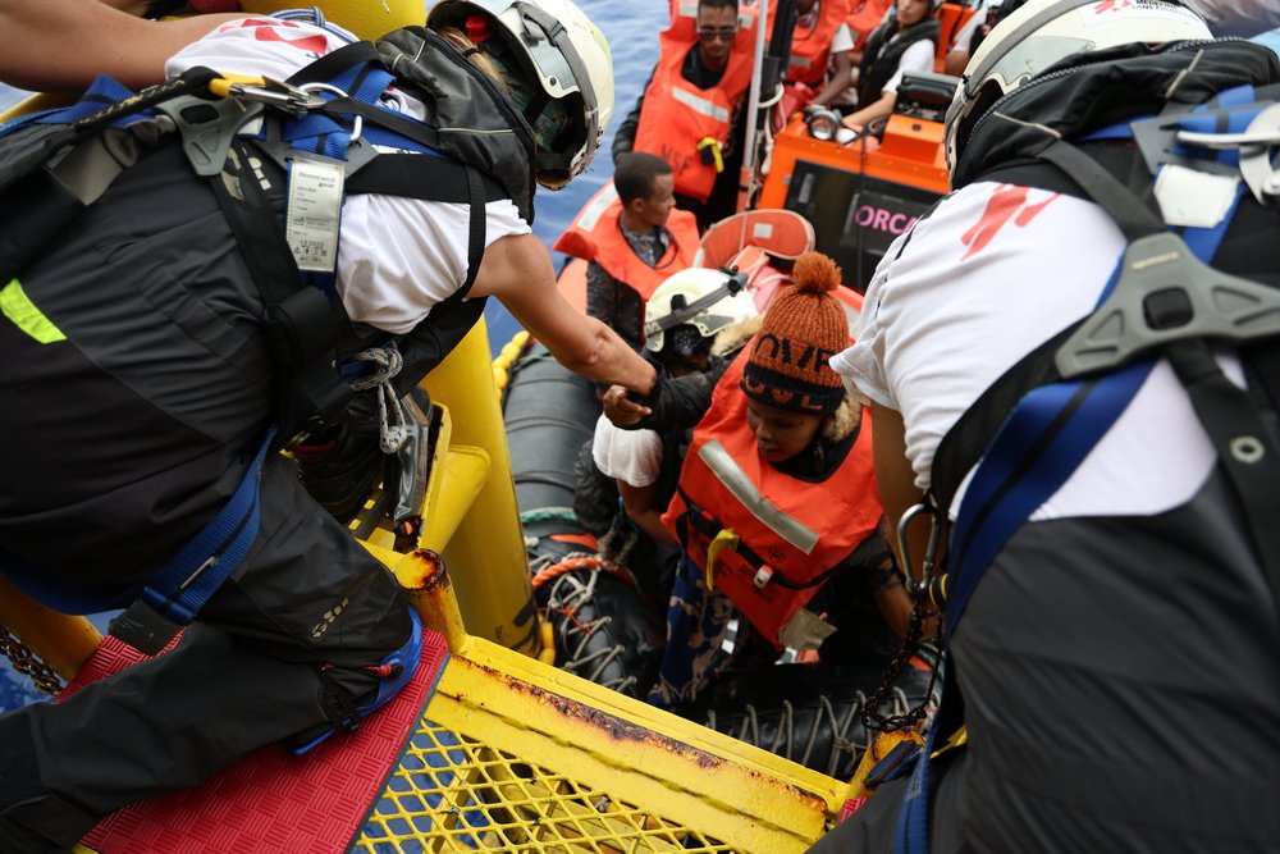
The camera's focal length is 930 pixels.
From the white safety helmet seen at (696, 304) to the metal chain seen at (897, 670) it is 53.3 inches.
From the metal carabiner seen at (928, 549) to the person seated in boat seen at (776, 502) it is 30.4 inches.
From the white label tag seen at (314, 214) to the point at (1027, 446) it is 35.0 inches.
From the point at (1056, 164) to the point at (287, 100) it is 36.4 inches.
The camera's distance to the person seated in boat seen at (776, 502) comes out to 73.1 inches.
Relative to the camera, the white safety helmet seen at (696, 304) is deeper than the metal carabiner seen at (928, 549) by 54.0 inches.
